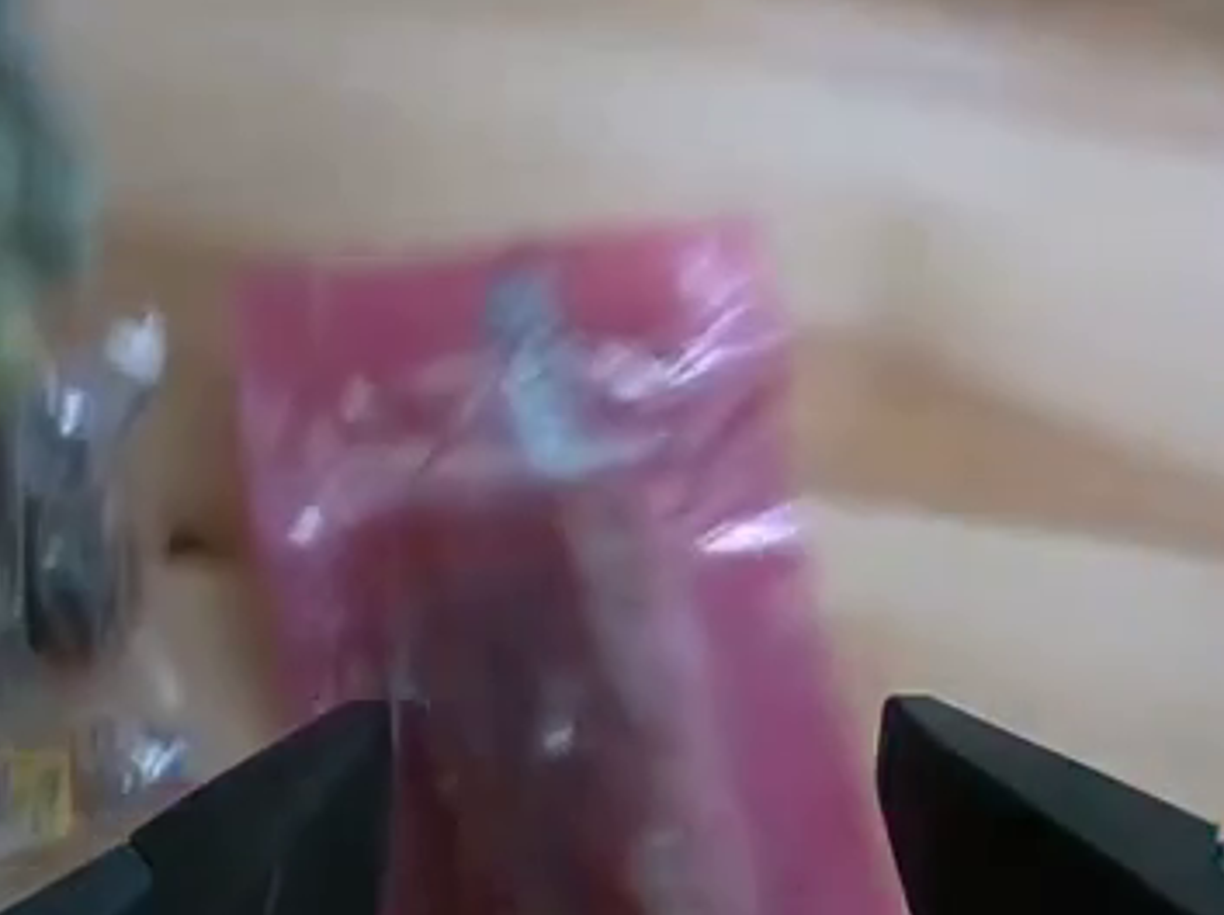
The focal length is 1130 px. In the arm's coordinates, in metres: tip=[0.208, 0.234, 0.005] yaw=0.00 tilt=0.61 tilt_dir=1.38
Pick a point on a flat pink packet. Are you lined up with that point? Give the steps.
Flat pink packet: pixel (549, 632)
Where the gripper would land, going straight down: (625, 762)
Gap right in the picture ≈ -0.008 m
Gap up in the picture ≈ 0.014 m
Picture right, in the arm's axes = (cos(yaw), sin(yaw)) = (cos(0.00), sin(0.00)) = (1.000, 0.000)
Picture up, in the arm's axes = (-sin(yaw), cos(yaw)) = (0.000, 1.000)
Move = gap right × picture right + gap up × picture up = -0.008 × (1.000, 0.000) + 0.014 × (0.000, 1.000) = (-0.008, 0.014) m
New position = tip + move = (0.208, 0.234) + (-0.008, 0.014) = (0.200, 0.248) m
Distance to move = √((-0.008)² + 0.014²) = 0.016 m
Lined up (within 0.02 m)? 0.016 < 0.02, so yes
